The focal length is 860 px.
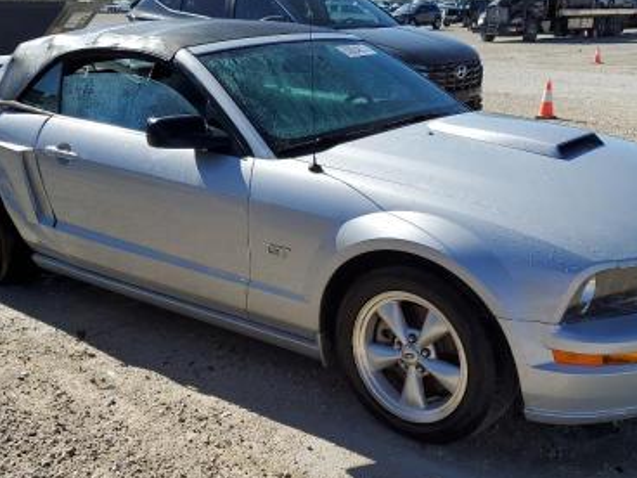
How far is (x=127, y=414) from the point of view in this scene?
3641 millimetres

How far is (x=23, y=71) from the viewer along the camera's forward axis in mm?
4773

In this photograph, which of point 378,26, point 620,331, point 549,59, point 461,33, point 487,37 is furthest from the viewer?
point 461,33

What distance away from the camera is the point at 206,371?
158 inches

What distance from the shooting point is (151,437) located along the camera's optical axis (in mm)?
3455

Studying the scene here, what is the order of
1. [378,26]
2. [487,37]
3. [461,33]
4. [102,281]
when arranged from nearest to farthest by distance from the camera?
[102,281] → [378,26] → [487,37] → [461,33]

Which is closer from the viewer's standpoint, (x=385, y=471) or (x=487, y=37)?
(x=385, y=471)

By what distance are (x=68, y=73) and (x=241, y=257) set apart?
1.64 metres

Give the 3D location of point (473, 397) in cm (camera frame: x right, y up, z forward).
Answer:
(56, -57, 308)

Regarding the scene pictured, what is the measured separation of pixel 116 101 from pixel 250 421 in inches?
69.2

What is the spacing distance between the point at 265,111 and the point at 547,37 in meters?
30.8

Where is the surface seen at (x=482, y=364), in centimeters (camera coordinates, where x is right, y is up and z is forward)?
(58, -44, 302)

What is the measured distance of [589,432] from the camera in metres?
3.42

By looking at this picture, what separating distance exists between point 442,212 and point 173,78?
62.6 inches

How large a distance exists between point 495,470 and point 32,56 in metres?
3.33

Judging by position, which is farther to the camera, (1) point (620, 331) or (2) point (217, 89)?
(2) point (217, 89)

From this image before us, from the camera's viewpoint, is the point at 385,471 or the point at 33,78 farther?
the point at 33,78

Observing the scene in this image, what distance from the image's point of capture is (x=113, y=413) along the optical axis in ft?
12.0

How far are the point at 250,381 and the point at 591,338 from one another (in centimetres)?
166

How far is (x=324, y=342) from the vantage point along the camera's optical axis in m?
3.52

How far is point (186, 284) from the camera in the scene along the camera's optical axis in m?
3.91

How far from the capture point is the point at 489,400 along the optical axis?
3.07 meters

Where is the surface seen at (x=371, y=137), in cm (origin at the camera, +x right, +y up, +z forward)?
(23, 45, 378)
